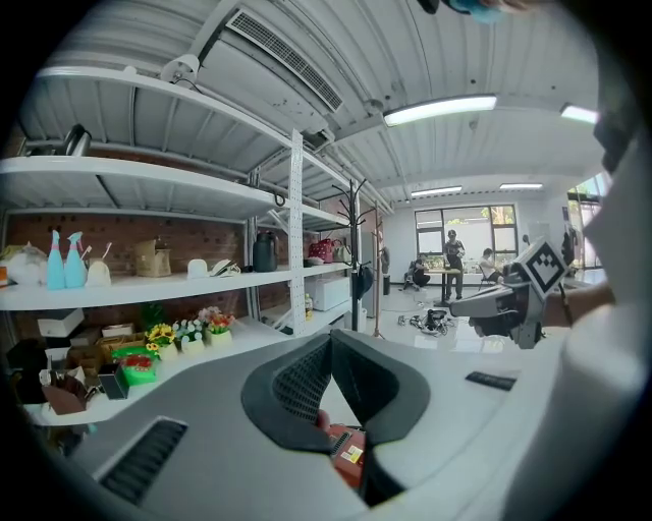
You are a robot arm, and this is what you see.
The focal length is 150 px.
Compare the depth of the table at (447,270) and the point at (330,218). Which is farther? The table at (447,270).
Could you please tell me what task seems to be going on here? Gripping a red object
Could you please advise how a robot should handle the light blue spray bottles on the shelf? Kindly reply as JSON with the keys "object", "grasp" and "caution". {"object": "light blue spray bottle", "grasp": "hold it gently around the body and keep it upright", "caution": "avoid squeezing the trigger or knocking over nearby items"}
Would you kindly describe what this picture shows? A fisheye view from a gripper shows white metal shelves holding household items against a brick wall, with a bright room and a few people in the background.
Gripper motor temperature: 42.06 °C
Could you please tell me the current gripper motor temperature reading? 42.06 °C
